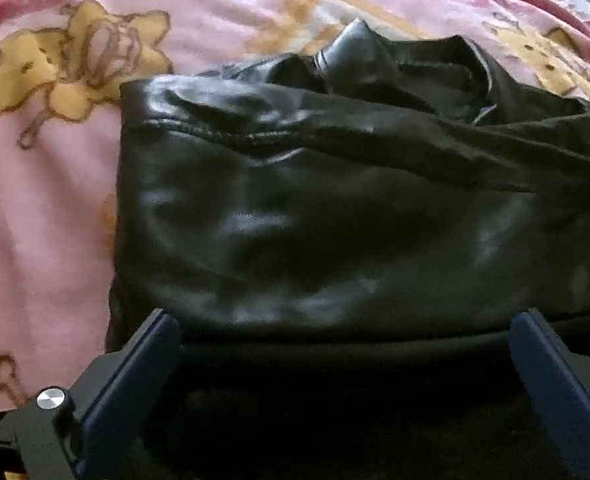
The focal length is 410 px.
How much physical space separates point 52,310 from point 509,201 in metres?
0.264

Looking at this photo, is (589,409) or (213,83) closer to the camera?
(589,409)

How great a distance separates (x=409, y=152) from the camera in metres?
0.220

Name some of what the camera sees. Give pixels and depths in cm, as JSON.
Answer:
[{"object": "black leather jacket", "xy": [383, 205], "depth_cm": 20.0}]

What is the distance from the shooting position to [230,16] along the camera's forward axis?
363 mm

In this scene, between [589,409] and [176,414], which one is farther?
[176,414]

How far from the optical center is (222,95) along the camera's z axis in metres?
0.221

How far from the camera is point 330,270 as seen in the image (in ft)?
0.578

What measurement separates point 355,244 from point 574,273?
13.3 centimetres

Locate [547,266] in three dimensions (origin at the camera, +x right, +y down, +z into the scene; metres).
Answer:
(0.139, 0.017, 0.195)

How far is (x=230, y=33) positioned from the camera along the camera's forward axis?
0.344 m

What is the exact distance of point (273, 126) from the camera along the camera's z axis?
212 mm

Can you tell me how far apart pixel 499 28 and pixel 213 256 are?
1.671 feet

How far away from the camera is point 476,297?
6.95 inches

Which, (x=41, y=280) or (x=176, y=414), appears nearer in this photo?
(x=176, y=414)

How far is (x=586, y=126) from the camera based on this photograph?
0.277 meters

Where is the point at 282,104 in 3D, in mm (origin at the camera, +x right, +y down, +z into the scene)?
(-8, -76, 221)
